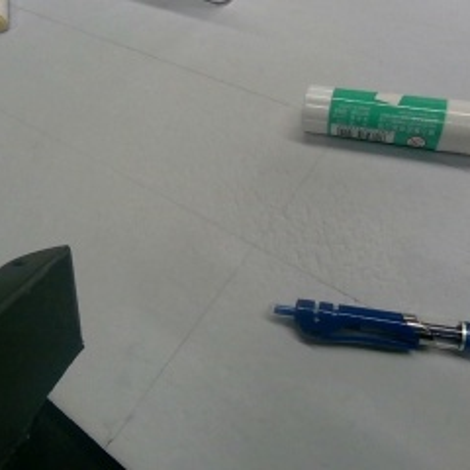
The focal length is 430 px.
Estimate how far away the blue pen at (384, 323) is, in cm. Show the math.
Actual span ≈ 1.5 cm
Endpoints: (381, 347), (386, 310)
Apparent span = sqrt((386 - 381)^2 + (347 - 310)^2) = 37 px
Distance from the camera = focal length * actual span / apparent span = 430 * 1.5 / 37 = 17.4 cm
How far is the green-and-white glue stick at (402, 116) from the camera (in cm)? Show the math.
Actual span ≈ 2.6 cm
Endpoints: (398, 146), (405, 95)
Apparent span = sqrt((405 - 398)^2 + (146 - 95)^2) = 51 px
Distance from the camera = focal length * actual span / apparent span = 430 * 2.6 / 51 = 21.9 cm
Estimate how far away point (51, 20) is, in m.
0.346
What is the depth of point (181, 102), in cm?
27.4
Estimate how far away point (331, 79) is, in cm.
26.9
